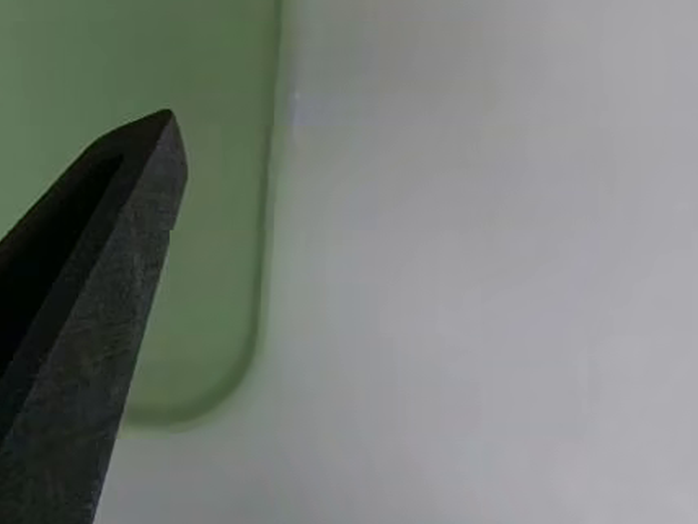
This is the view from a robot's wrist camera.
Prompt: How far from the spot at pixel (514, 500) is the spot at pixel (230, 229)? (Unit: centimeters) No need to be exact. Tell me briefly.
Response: roughly 14 cm

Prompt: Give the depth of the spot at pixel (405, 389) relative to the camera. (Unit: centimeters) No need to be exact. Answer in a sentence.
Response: The spot at pixel (405, 389) sits about 38 cm away.

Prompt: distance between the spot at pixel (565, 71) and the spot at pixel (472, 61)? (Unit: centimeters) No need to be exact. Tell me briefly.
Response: roughly 3 cm

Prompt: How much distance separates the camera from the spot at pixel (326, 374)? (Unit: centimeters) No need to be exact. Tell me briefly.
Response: Estimated at 38 cm.

